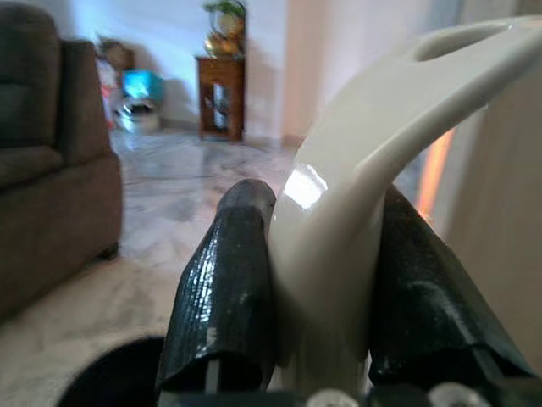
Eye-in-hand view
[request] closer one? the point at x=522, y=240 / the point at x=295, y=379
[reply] point at x=295, y=379
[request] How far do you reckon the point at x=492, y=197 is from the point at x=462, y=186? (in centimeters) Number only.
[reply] 7.1
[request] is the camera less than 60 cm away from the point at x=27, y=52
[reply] No.
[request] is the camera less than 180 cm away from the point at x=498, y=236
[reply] Yes.
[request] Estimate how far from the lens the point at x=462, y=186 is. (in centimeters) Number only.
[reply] 81.7
